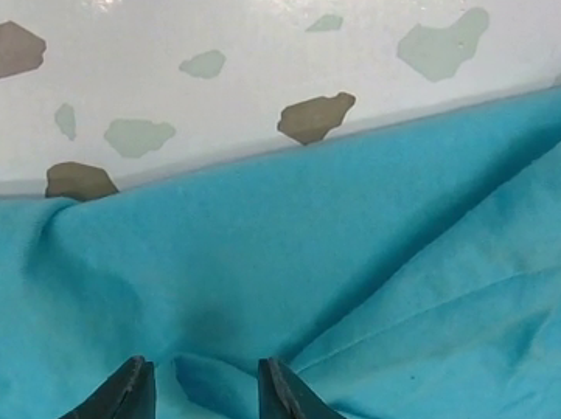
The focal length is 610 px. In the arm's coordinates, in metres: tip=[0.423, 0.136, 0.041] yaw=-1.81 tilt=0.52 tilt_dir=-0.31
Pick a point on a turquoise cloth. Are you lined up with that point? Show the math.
Turquoise cloth: at (471, 275)
Where the gripper would land: (201, 333)
Offset right in the image ~ 0.067 m
Offset up in the image ~ 0.021 m
Image right, in the arm's axes = (cos(yaw), sin(yaw)) = (cos(-1.81), sin(-1.81)) = (-0.237, -0.972)
Image up, in the arm's axes = (-sin(yaw), cos(yaw)) = (0.972, -0.237)
Move = offset right * image right + offset up * image up = 0.067 * (-0.237, -0.972) + 0.021 * (0.972, -0.237) = (0.005, -0.070) m
Target = tip + move = (0.423, 0.136) + (0.005, -0.070) = (0.428, 0.066) m
Length of the move = sqrt(0.005**2 + (-0.070)**2) = 0.070 m
Lined up (within 0.02 m)? 0.070 >= 0.02, so no
